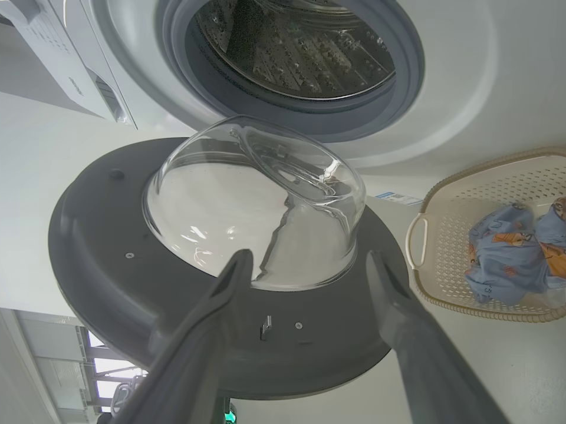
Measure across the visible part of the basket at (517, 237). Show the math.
Actual size ≈ 23.2 cm
Endpoints: (505, 156), (530, 321)
Size in the image = √((530 − 505)² + (321 − 156)²) = 167 px
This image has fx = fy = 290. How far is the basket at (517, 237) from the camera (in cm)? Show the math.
Distance = focal length × actual size / size in the image = 290 × 23.2 / 167 = 40.3 cm
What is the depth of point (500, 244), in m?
0.434
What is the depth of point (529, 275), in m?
0.432
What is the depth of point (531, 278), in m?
0.430
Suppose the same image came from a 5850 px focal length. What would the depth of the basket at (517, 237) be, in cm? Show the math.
Distance = focal length × actual size / size in the image = 5850 × 23.2 / 167 = 812.7 cm
